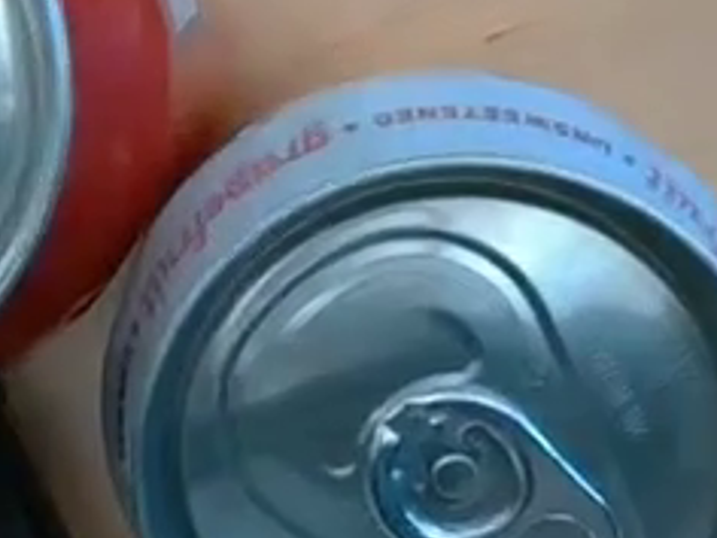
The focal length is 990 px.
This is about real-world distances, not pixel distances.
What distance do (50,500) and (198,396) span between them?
14.2 cm

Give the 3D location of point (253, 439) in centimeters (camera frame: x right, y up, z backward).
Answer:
(-0.9, -1.5, -8.6)

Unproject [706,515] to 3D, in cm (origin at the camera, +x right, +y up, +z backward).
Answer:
(3.0, -2.1, -8.9)

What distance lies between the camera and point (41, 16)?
0.256 feet

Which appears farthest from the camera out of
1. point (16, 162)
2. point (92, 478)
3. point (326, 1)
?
point (92, 478)

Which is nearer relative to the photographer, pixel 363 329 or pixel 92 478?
pixel 363 329

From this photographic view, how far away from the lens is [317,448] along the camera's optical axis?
3.41 inches

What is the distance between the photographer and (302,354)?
0.084 m

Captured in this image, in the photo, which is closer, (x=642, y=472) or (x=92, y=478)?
(x=642, y=472)

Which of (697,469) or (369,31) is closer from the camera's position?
(697,469)

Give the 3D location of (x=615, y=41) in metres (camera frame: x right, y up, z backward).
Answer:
(0.047, 0.043, -0.191)

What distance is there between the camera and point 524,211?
0.082m

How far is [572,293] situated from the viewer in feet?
0.274

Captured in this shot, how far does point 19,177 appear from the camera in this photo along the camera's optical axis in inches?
3.18

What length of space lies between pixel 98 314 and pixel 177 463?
0.119 meters

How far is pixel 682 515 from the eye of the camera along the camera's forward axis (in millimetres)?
89

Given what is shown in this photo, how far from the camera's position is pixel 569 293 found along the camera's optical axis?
0.083 metres

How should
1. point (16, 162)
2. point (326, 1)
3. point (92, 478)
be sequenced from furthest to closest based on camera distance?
1. point (92, 478)
2. point (326, 1)
3. point (16, 162)

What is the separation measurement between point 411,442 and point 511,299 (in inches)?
0.59

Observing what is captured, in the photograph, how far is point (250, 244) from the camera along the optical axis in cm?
8.1

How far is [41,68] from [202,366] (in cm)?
2.9

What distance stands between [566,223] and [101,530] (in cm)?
16.2
